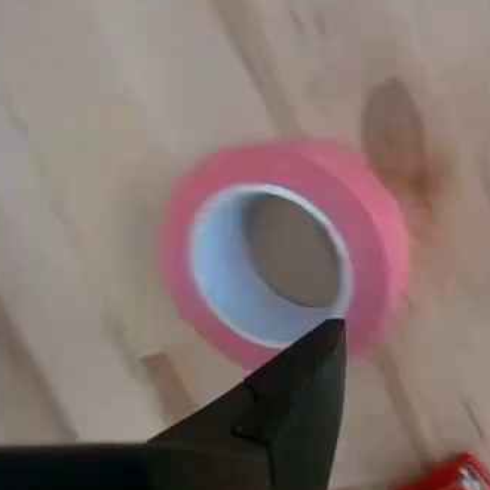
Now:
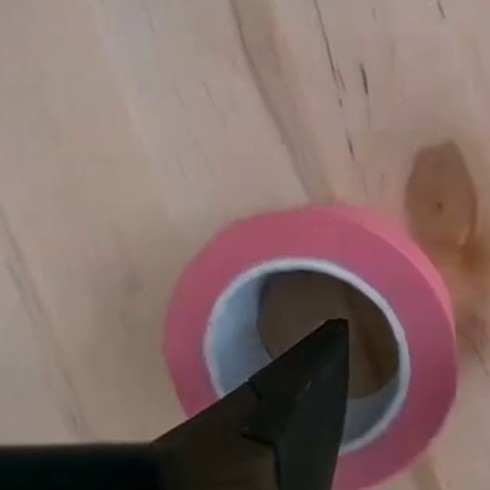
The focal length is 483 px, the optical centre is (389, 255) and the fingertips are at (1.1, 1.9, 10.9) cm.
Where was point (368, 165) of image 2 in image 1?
[327, 102]
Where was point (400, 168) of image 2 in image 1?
[354, 104]
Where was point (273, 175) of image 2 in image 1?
[247, 113]
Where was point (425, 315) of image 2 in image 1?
[366, 242]
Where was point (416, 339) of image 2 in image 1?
[358, 261]
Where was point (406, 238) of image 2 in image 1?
[360, 165]
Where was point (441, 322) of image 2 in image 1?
[379, 250]
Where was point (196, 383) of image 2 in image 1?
[185, 290]
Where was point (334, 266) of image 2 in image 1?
[292, 193]
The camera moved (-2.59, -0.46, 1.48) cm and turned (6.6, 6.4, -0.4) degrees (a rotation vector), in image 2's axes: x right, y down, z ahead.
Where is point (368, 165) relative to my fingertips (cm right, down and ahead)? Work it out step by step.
Match in image 1: (327, 102)
Lens distortion: small
Corrected for the turn = (327, 102) rotated by (-6.6, -6.4, 0.4) degrees = (275, 158)
Disparity in x = 275 - 368 = -93 px
Pixels from centre = 275 - 389 = -114 px
Depth = (focal length * move right - pixels from centre * move ahead) / disparity = (483 * (-2.59) - (-114) * 1.48) / (-93) = (-1250.97 - (-168.72)) / (-93) = -1082.25 / (-93) = 11.6 cm
Right of the camera = (x - centre x) * depth / focal length = (368 - 389) * 11.6 / 483 = -0.5 cm
Down from the camera = (y - centre y) * depth / focal length = (165 - 255) * 11.6 / 483 = -2.2 cm
From the fingertips = (right, down, depth) - fingertips = (-0.5, -2.2, 11.6) - (1.1, 1.9, 10.9) = (-1.6, -4.1, 0.7) cm
Would the fingertips close on that exact spot? no
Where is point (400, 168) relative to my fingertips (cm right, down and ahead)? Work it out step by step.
Match in image 1: (354, 104)
Lens distortion: small
Corrected for the turn = (354, 104) rotated by (-6.6, -6.4, 0.4) degrees = (302, 161)
Disparity in x = 302 - 400 = -98 px
Pixels from centre = 302 - 389 = -87 px
Depth = (focal length * move right - pixels from centre * move ahead) / disparity = (483 * (-2.59) - (-87) * 1.48) / (-98) = (-1250.97 - (-128.76)) / (-98) = -1122.21 / (-98) = 11.5 cm
Right of the camera = (x - centre x) * depth / focal length = (400 - 389) * 11.5 / 483 = 0.3 cm
Down from the camera = (y - centre y) * depth / focal length = (168 - 255) * 11.5 / 483 = -2.1 cm
From the fingertips = (right, down, depth) - fingertips = (0.3, -2.1, 11.5) - (1.1, 1.9, 10.9) = (-0.8, -4.0, 0.6) cm
Would the fingertips close on that exact spot? no
